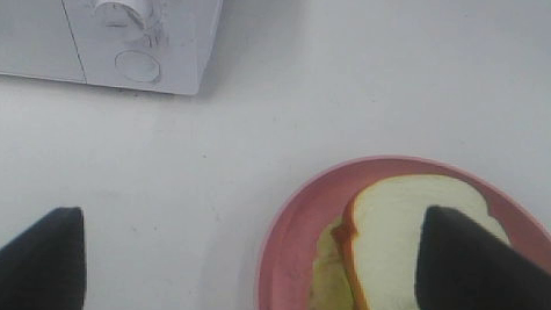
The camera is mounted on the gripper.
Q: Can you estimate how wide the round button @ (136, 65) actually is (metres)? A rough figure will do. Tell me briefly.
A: Probably around 0.03 metres.
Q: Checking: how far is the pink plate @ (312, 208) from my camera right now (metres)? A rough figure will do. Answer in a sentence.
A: I'd estimate 0.41 metres.
